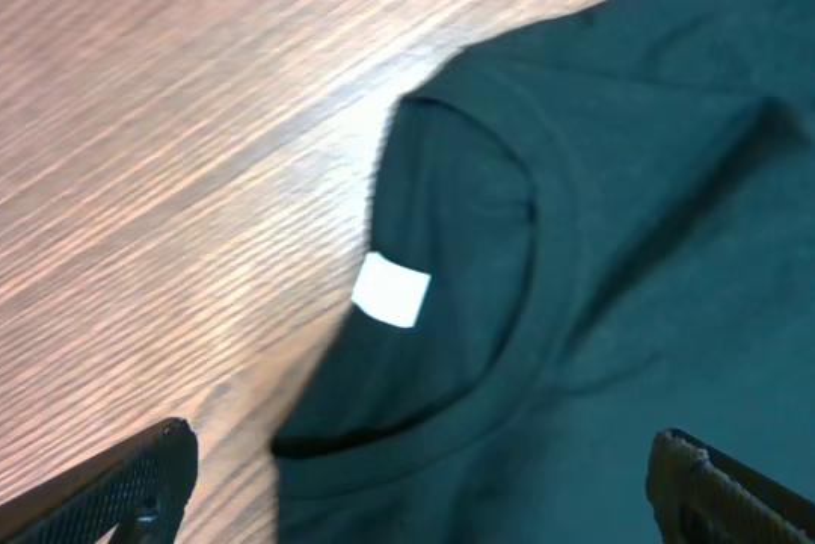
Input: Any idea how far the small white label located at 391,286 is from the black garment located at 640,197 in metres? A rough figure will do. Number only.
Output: 0.13
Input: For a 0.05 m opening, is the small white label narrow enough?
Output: Yes
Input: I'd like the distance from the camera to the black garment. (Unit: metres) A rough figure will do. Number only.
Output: 0.24
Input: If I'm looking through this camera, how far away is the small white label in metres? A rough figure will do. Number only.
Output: 0.24
